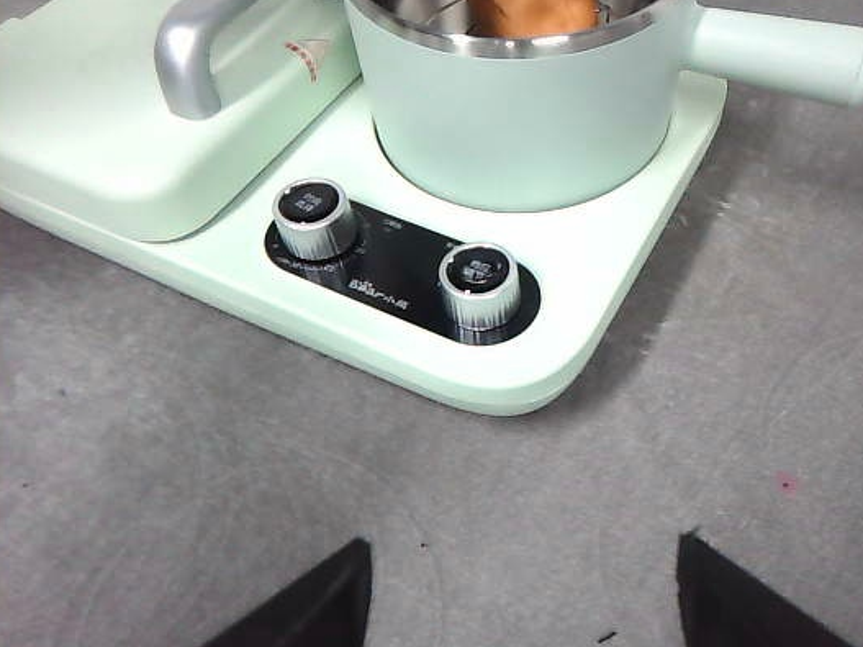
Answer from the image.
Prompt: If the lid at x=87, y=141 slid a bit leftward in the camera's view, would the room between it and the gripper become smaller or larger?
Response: Larger.

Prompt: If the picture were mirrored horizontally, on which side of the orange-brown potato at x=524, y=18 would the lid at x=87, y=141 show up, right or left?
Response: Right.

